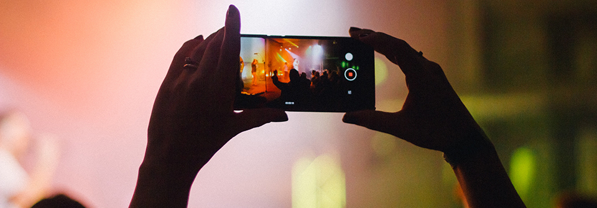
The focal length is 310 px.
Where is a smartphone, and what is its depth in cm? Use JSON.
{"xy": [305, 74], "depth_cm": 33.5}
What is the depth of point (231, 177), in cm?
47.6
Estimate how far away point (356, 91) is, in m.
0.331
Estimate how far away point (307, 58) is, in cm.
33.7
